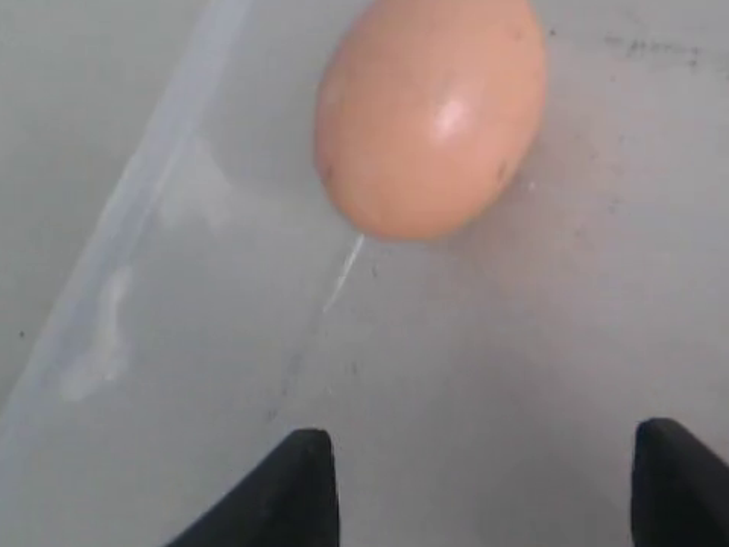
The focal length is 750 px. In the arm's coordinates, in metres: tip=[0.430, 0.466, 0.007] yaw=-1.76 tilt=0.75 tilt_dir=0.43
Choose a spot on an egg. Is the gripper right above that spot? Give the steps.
Egg: at (433, 87)
Going straight down, the gripper lands at: (553, 479)
Offset right in the image: about -0.004 m
Offset up in the image: about 0.065 m
Image right, in the arm's axes = (cos(yaw), sin(yaw)) = (cos(-1.76), sin(-1.76)) = (-0.188, -0.982)
Image up, in the arm's axes = (-sin(yaw), cos(yaw)) = (0.982, -0.188)
Move = offset right * image right + offset up * image up = -0.004 * (-0.188, -0.982) + 0.065 * (0.982, -0.188) = (0.065, -0.008) m
New position = tip + move = (0.430, 0.466) + (0.065, -0.008) = (0.495, 0.458) m
Length of the move = sqrt(0.065^2 + (-0.008)^2) = 0.065 m
Lined up (within 0.02 m)? 0.065 >= 0.02, so no
